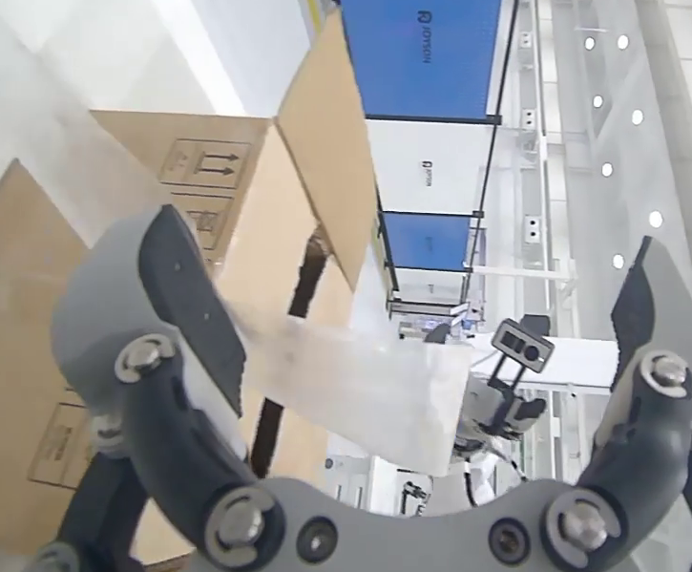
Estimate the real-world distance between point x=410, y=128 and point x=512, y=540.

I get 3.45 m.

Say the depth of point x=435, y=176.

The depth is 3.74 m.

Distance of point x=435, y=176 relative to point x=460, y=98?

My estimate is 0.91 m.

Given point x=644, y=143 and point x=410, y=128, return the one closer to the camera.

Point x=410, y=128 is nearer.

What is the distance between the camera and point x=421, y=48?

Maybe 2.58 m.

